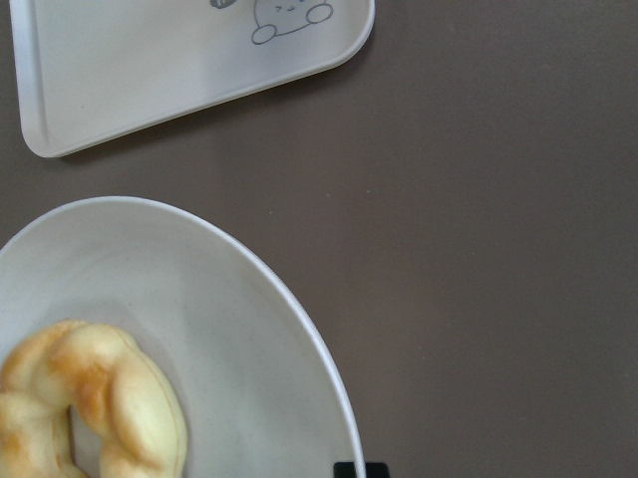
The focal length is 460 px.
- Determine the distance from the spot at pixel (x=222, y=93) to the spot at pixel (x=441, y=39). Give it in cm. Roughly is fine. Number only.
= 15
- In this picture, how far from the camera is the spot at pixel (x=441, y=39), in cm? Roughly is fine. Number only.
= 27
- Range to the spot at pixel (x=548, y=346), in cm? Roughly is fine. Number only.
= 25
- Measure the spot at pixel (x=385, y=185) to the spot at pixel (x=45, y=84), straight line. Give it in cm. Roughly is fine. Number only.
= 31
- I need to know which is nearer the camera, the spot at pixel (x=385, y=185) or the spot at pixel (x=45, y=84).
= spot at pixel (x=385, y=185)
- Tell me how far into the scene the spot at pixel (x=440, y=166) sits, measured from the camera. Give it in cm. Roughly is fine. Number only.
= 27
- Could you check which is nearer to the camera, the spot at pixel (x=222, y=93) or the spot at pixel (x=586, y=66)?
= spot at pixel (x=586, y=66)
